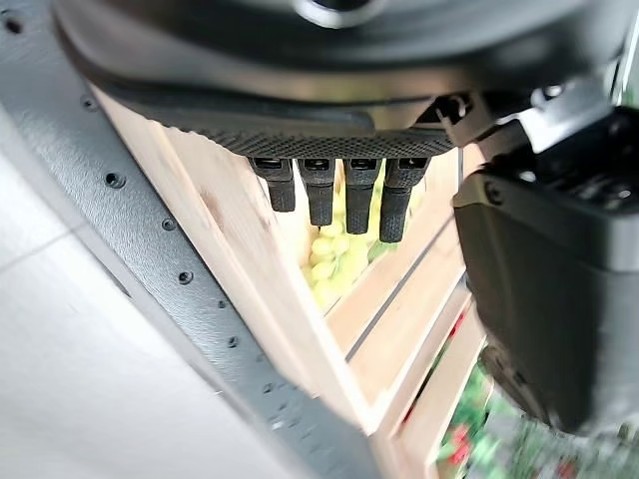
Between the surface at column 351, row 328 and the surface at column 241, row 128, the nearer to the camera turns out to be the surface at column 241, row 128.
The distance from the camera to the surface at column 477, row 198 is 6.6 cm.
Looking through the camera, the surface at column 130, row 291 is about 22.6 cm away.
